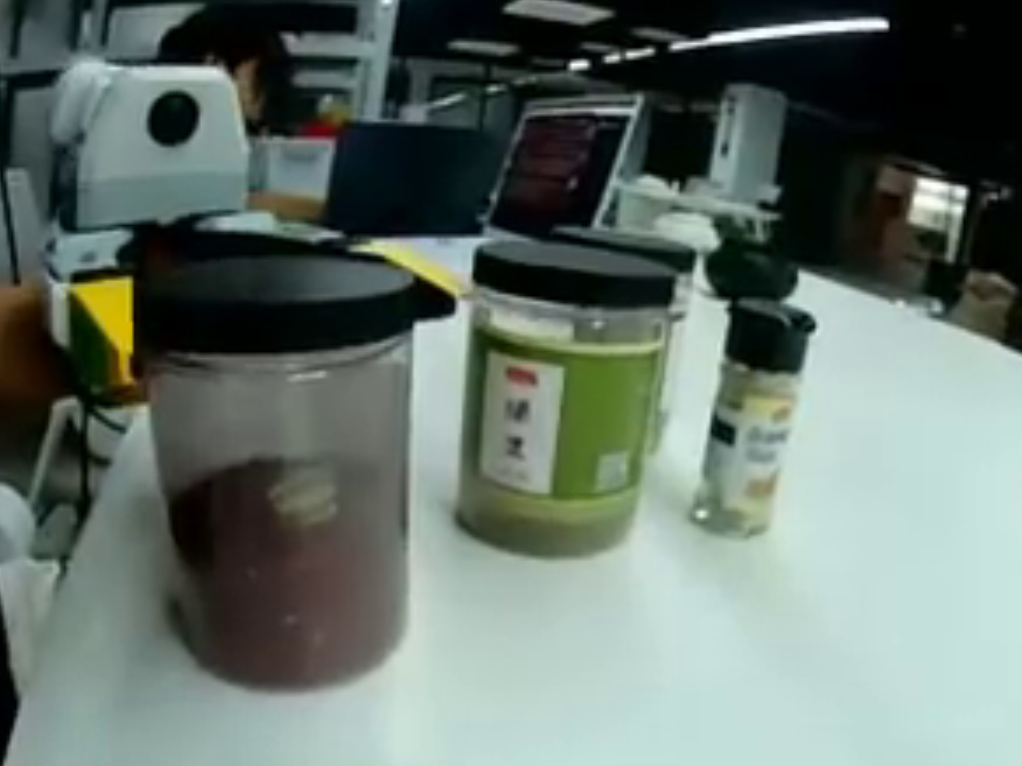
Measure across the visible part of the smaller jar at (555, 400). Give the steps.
Physical size ≈ 7.4 cm
Opposite edges: (468, 392), (653, 410)
Apparent size = √((653 - 468)² + (410 - 392)²) = 186 px
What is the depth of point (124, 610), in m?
0.223
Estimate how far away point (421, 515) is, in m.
0.328
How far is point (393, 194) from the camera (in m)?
1.075
